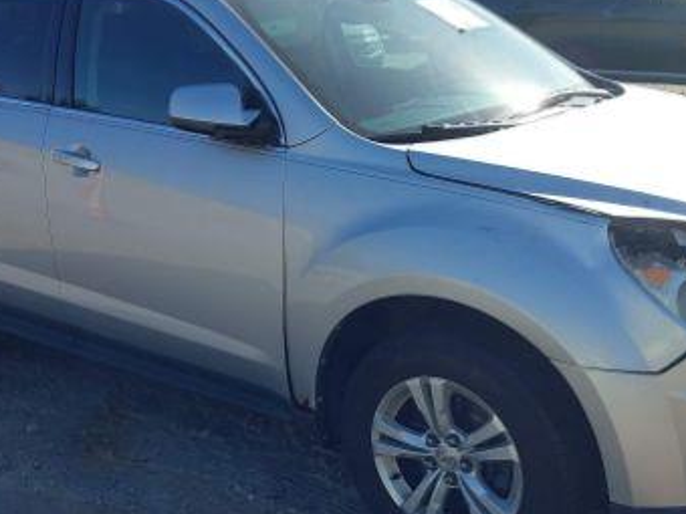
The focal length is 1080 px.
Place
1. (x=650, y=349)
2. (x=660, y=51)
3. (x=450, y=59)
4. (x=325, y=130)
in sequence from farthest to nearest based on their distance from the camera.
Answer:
1. (x=660, y=51)
2. (x=450, y=59)
3. (x=325, y=130)
4. (x=650, y=349)

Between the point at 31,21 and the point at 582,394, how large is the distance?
285 centimetres

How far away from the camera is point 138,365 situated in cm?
424

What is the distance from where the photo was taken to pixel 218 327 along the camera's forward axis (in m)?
3.89

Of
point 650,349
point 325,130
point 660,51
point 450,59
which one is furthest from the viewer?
point 660,51

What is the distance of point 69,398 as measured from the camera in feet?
16.3

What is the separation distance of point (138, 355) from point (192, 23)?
130cm

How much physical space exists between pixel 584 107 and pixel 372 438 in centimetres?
155

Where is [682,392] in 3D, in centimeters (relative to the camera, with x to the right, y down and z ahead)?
(90, 36, 283)

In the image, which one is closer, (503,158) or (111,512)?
(503,158)

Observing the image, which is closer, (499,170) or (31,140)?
(499,170)

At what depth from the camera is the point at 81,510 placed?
394 centimetres

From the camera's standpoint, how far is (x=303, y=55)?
382 centimetres

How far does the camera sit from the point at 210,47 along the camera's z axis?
3888 millimetres

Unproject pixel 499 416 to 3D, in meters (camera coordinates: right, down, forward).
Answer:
(0.46, 0.47, 3.15)

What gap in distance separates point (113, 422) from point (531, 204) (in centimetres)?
237

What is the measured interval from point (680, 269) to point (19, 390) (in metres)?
3.31

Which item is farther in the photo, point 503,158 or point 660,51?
point 660,51

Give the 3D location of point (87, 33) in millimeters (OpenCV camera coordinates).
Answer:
(-1004, -878, 4302)

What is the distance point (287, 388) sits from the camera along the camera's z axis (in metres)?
3.77

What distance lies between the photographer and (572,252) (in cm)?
296

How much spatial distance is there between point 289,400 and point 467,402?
736mm

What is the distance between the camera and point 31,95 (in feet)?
14.6
